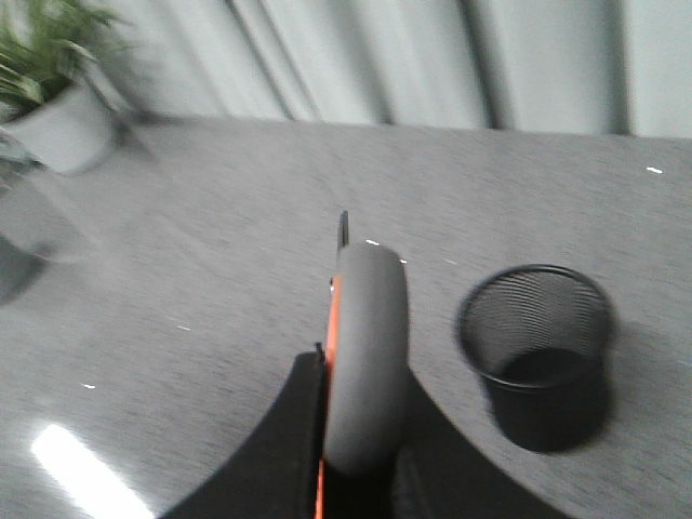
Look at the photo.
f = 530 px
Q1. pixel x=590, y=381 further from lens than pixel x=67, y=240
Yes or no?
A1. no

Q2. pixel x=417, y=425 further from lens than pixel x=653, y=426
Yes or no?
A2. no

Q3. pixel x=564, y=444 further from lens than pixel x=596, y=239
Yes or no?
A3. no

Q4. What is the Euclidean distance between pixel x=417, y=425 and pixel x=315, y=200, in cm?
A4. 58.9

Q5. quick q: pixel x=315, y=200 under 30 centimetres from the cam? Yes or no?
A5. no

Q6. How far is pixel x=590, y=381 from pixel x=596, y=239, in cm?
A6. 17.3

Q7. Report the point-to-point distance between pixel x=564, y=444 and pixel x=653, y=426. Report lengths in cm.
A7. 5.6

